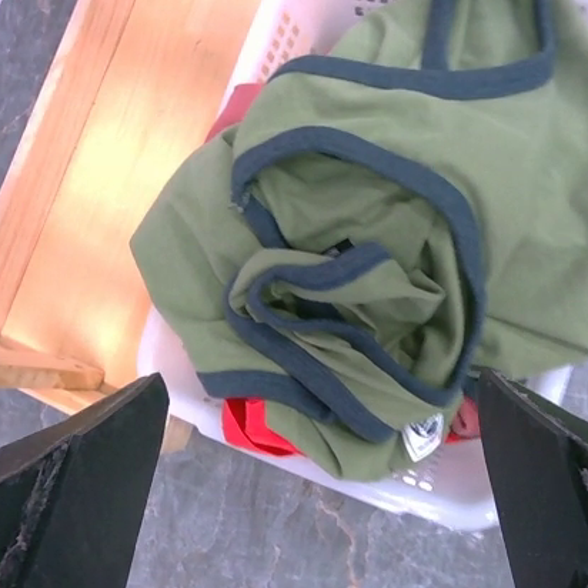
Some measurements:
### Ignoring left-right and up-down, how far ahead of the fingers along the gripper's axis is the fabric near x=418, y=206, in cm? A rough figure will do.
The fabric near x=418, y=206: 14 cm.

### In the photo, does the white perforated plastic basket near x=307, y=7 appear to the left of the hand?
Yes

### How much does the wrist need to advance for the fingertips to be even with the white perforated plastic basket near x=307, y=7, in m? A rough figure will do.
Approx. 0.36 m.

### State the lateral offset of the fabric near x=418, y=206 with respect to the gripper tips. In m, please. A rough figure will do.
Looks like 0.05 m to the right.

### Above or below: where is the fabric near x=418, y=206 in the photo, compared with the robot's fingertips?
The fabric near x=418, y=206 appears above the robot's fingertips in the photo.

